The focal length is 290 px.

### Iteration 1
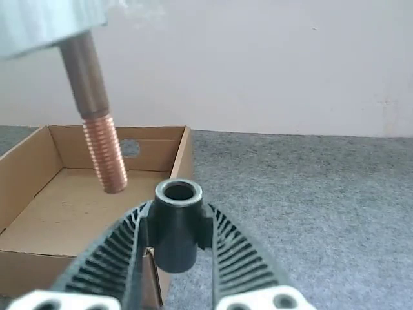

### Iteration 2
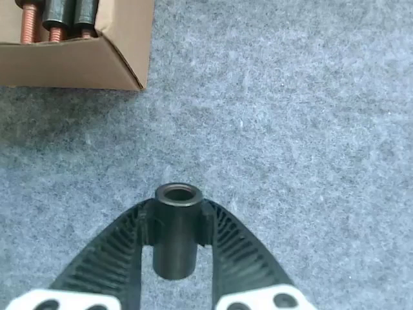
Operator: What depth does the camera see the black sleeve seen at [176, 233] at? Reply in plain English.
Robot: Seen from the camera, the black sleeve seen at [176, 233] lies at a depth of 0.111 metres.
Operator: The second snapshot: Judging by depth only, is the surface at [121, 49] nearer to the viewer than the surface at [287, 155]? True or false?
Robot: True
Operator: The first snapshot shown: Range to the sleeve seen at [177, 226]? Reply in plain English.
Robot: The scene depth at the sleeve seen at [177, 226] is 0.110 metres.
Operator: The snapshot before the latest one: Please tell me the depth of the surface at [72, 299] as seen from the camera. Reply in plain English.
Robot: The depth of the surface at [72, 299] is 0.070 metres.
